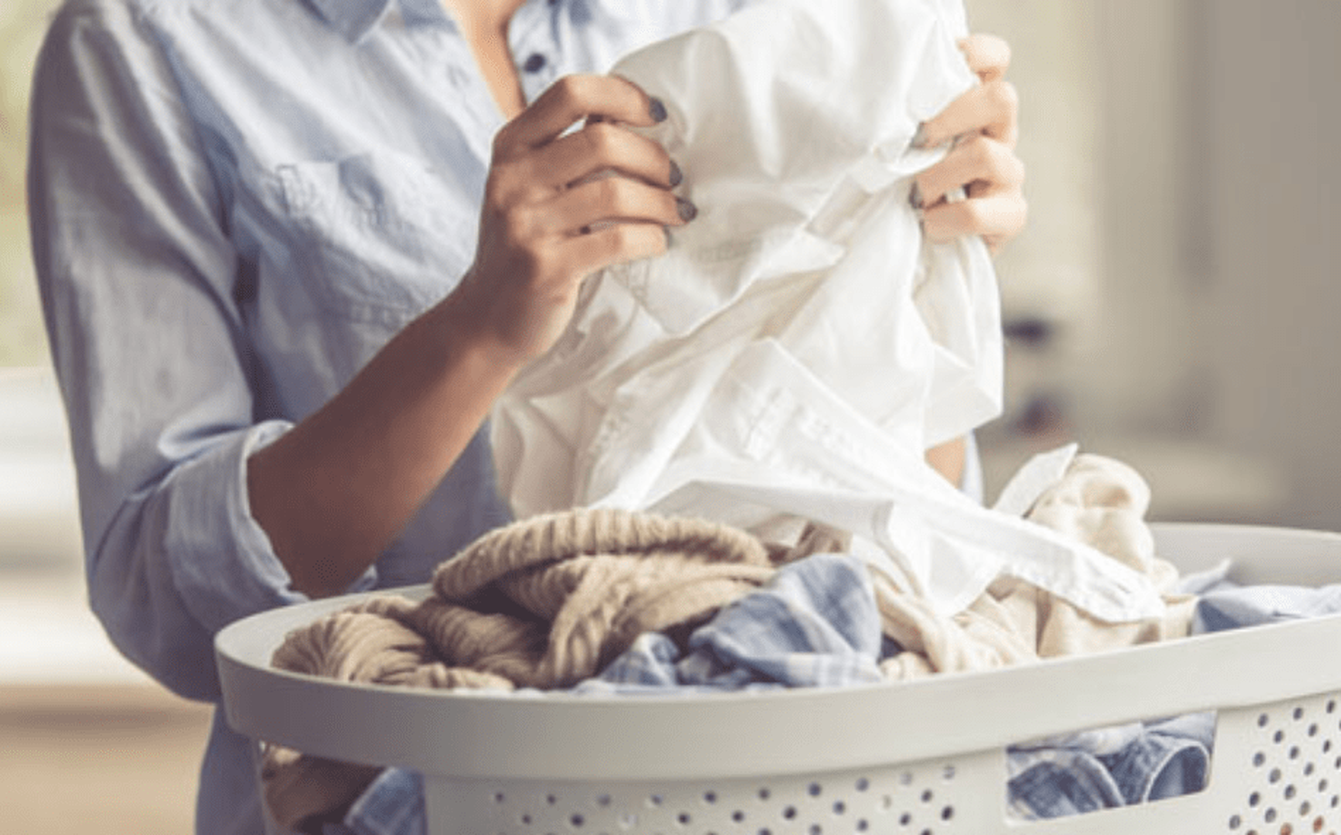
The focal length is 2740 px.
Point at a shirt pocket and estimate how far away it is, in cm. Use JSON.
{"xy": [375, 234], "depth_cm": 181.0}
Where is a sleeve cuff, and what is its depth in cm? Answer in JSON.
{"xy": [228, 537], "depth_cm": 163.5}
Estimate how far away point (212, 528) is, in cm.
164.1
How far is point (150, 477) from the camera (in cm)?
174.5
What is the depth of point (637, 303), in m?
1.524
